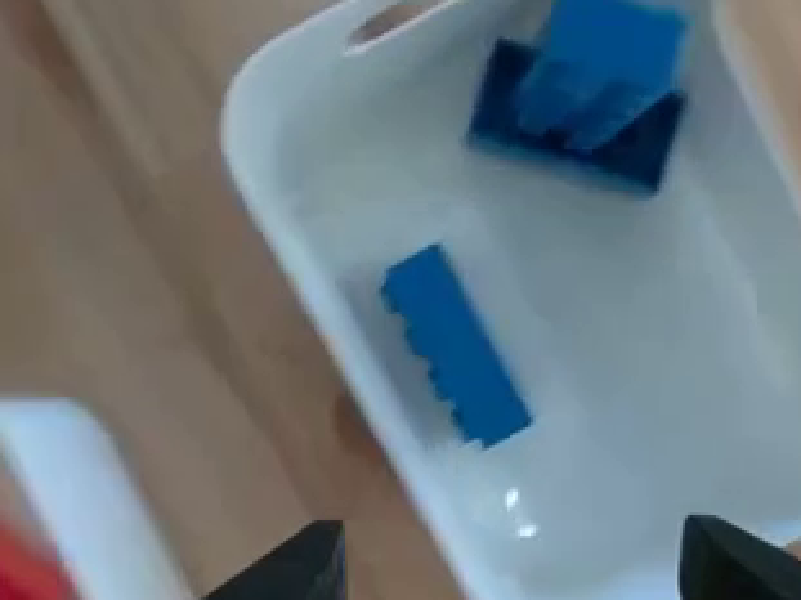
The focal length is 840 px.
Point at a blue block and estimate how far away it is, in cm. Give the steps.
Position in the image: (446, 338)
Edge pixels: (406, 261), (502, 438)
Apparent size = √((502 − 406)² + (438 − 261)²) = 201 px
True size ≈ 6.2 cm
Distance = focal length × true size / apparent size = 840 × 6.2 / 201 = 25.9 cm
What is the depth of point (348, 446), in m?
0.295
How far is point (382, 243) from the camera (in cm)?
28.4
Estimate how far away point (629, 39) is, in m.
0.197
